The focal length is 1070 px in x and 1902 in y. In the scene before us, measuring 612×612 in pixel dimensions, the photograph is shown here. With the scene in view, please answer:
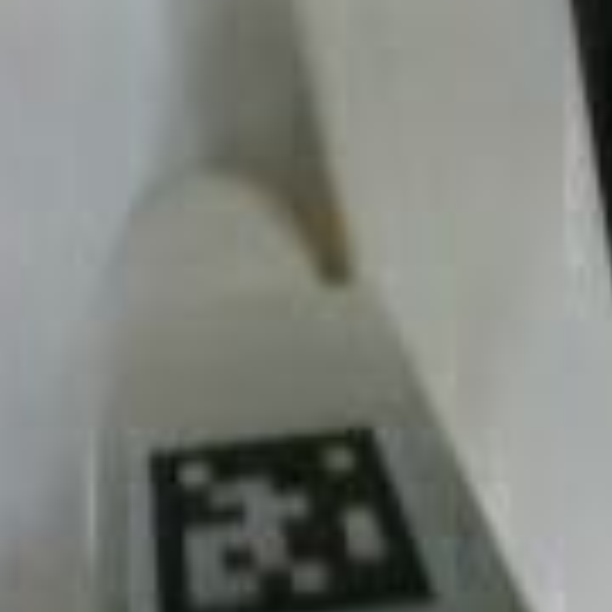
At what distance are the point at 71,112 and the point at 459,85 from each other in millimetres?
51

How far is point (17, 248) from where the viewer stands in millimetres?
140

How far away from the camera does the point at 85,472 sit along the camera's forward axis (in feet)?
0.478

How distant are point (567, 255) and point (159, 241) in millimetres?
49

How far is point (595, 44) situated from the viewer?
150 mm

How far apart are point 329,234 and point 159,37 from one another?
0.089 feet

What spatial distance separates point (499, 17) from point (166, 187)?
0.046m

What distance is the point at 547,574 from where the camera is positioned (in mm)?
130

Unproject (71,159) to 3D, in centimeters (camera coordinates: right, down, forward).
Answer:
(-3.1, -1.1, 13.9)

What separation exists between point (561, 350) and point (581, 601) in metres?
0.018

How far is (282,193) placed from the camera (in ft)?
0.471

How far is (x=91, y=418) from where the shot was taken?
14.5 cm

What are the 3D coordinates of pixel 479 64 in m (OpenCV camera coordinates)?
(0.019, -0.015, 0.119)

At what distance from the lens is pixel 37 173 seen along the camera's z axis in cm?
13.9

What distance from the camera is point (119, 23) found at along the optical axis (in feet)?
0.450

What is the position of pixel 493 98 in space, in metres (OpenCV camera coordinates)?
(0.021, -0.013, 0.119)

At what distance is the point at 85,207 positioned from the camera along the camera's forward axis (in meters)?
0.140
